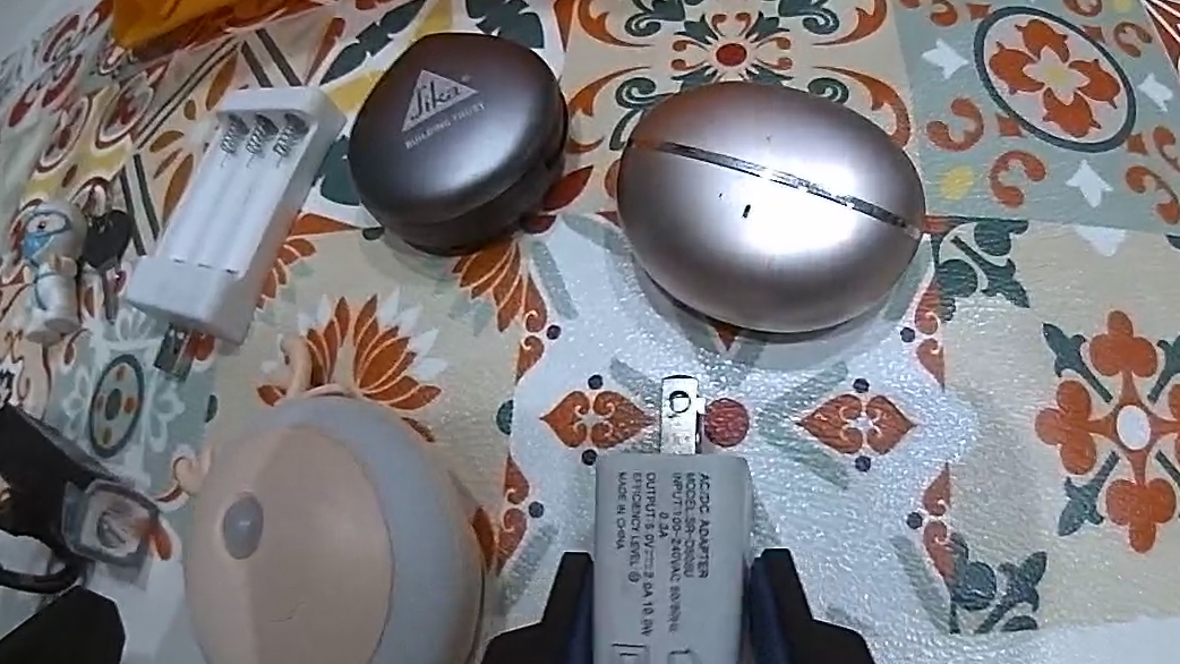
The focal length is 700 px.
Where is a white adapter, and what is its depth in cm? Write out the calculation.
Pixel: (664, 614)
Opposite edges: (593, 565), (745, 567)
Size in pixels = sqrt((745 - 593)^2 + (567 - 565)^2) = 152 px
Actual size: about 2.2 cm
Distance = focal length * actual size / size in pixels = 700 * 2.2 / 152 = 10.1 cm
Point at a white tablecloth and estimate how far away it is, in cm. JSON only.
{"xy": [1173, 637], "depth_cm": 11.7}
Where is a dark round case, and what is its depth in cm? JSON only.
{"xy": [458, 152], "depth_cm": 13.9}
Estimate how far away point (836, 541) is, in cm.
13.3
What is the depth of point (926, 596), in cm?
12.8
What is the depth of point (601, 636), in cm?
9.9
